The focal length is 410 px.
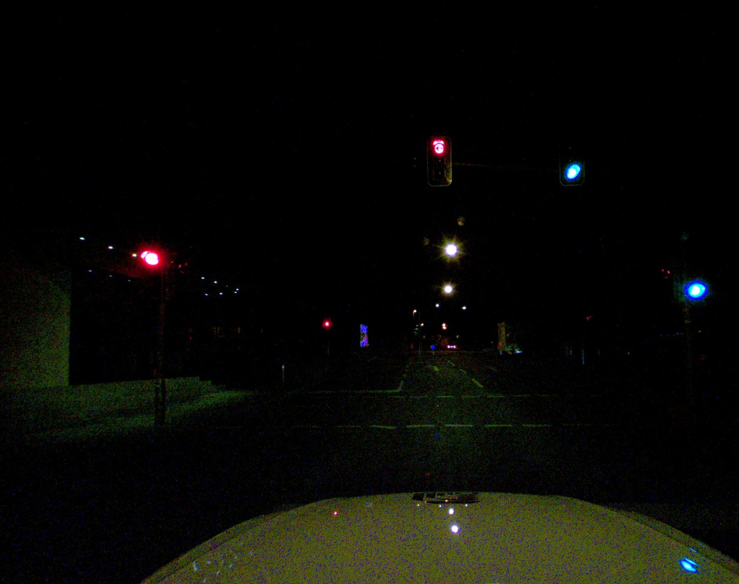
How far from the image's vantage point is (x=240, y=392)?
40.8ft

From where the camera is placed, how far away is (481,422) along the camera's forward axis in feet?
23.3

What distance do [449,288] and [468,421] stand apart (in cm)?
4214

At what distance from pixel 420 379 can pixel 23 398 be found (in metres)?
11.5

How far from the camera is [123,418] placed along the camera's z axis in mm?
8783

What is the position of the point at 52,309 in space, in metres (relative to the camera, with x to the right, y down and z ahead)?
(-5.35, 0.36, 8.11)

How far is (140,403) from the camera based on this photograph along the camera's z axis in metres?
9.82

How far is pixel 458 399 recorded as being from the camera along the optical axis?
10.1 m

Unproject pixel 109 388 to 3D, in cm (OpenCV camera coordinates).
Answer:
(-512, 196, 906)

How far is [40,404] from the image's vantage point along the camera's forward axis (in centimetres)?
770

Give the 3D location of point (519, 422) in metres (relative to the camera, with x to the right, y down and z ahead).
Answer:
(2.77, 2.35, 6.98)

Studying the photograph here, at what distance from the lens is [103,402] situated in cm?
889

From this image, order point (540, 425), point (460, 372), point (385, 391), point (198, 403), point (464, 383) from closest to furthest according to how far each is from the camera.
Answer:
point (540, 425) < point (198, 403) < point (385, 391) < point (464, 383) < point (460, 372)

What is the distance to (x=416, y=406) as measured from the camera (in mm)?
9329

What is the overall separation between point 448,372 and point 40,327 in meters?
15.1

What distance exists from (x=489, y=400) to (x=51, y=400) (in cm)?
863

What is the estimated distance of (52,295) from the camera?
815cm

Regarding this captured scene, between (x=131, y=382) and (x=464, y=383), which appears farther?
(x=464, y=383)

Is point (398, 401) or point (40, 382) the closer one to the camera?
point (40, 382)

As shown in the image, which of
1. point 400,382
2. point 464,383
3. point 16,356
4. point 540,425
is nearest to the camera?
point 540,425

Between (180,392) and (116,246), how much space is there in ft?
14.6

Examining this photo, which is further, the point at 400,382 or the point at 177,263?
the point at 400,382

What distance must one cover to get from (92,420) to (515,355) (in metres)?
27.0
